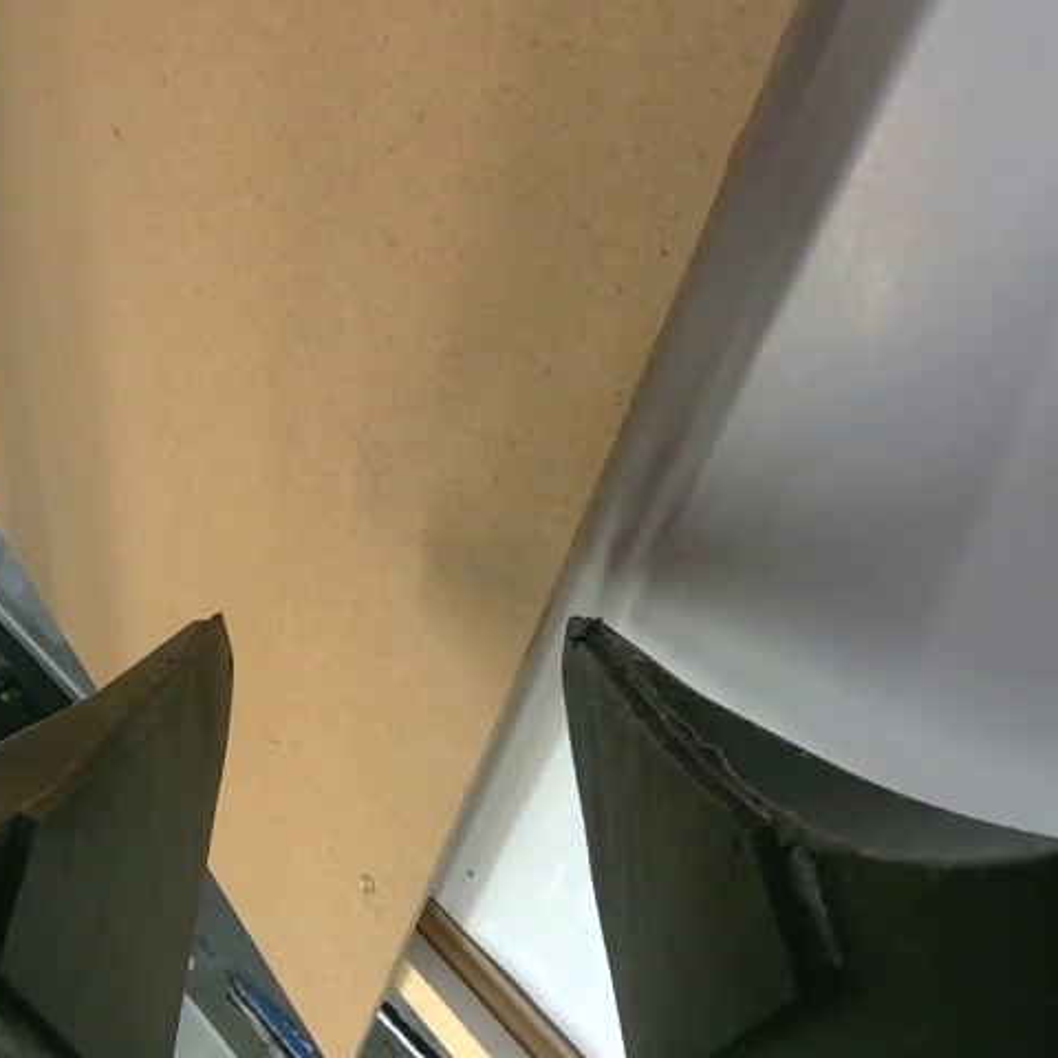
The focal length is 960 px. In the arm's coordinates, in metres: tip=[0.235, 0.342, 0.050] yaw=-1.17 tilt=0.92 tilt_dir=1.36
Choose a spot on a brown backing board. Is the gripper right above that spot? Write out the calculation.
Brown backing board: pixel (322, 219)
Going straight down, the gripper lands at: (521, 580)
Offset right in the image ≈ -0.057 m
Offset up in the image ≈ 0.057 m
Image right, in the arm's axes = (cos(yaw), sin(yaw)) = (cos(-1.17), sin(-1.17)) = (0.390, -0.921)
Image up, in the arm's axes = (-sin(yaw), cos(yaw)) = (0.921, 0.390)
Move = offset right × image right + offset up × image up = -0.057 × (0.390, -0.921) + 0.057 × (0.921, 0.390) = (0.030, 0.075) m
Target = tip + move = (0.235, 0.342) + (0.030, 0.075) = (0.265, 0.417) m
Length of the move = √(0.030² + 0.075²) = 0.081 m
Lined up (within 0.02 m)? 0.081 ≥ 0.02, so no
